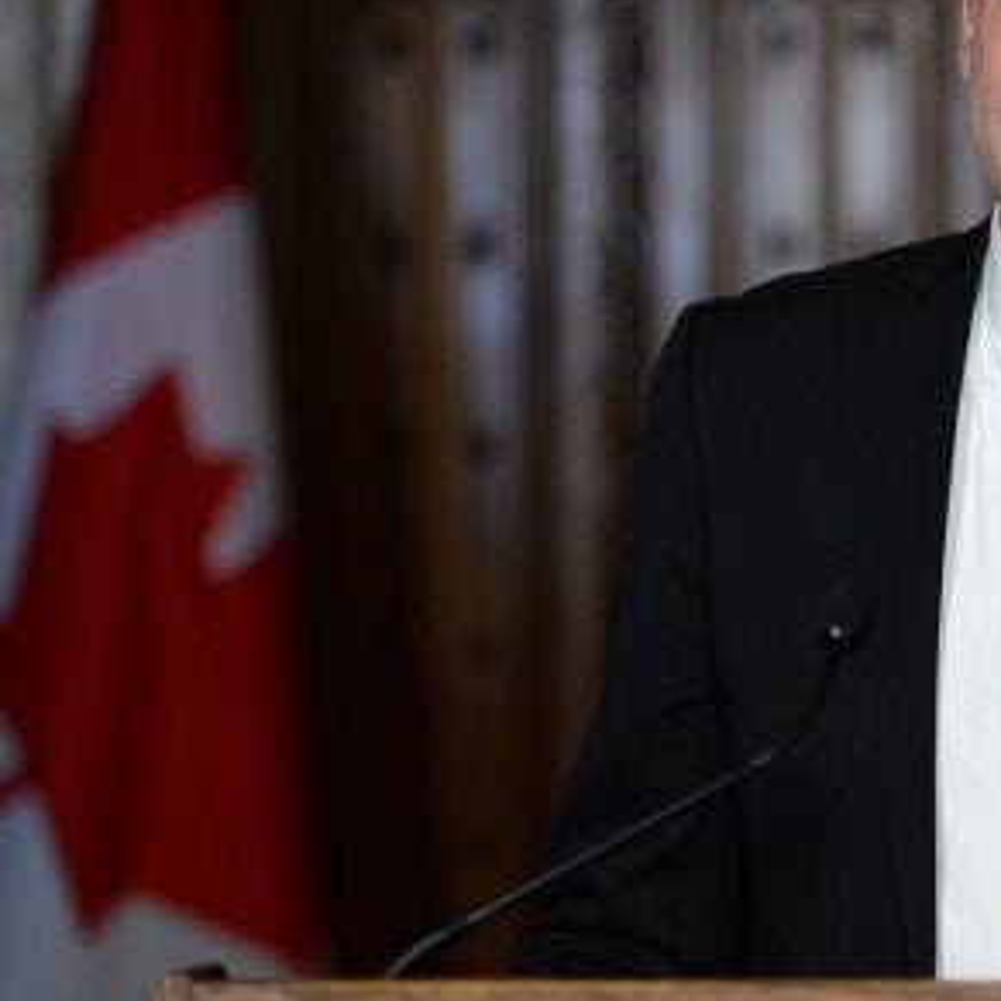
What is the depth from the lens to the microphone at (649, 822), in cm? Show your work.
Opposite edges: (393, 978), (865, 606)
Physical size across the view ≈ 39.2 cm
Size in pixels = √((865 − 393)² + (978 − 606)²) = 601 px
Focal length ≈ 6760 px
Depth = focal length × physical size ÷ size in pixels = 6760 × 39.2 ÷ 601 = 440.9 cm
